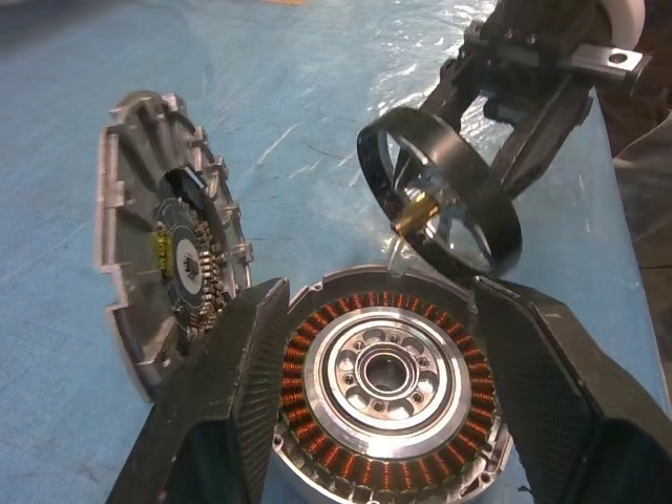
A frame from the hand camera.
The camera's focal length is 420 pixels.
Q: Tell me which of the point at (x=69, y=322) and the point at (x=87, y=419) sits nearer to the lens.
A: point at (x=87, y=419)
Q: How far away from the viewer does the point at (x=294, y=19) sit (millimetres)?
A: 489
Q: Does the point at (x=278, y=316) lie beyond 200mm of the camera? Answer yes or no.
A: no
Q: Estimate the distance between the camera and the point at (x=631, y=21). Answer in millimetres.
A: 162
Q: how far away is the point at (x=239, y=421) from the camera in this shot
Answer in millimetres.
A: 63
Q: what's the real distance the point at (x=69, y=322) to the point at (x=205, y=110)
Answer in millimetres.
A: 210
Q: How far from the camera would you say the point at (x=205, y=110) is (millimetres)?
A: 340
Q: The point at (x=294, y=19) and the point at (x=239, y=421): distance (millimetres)?
A: 527
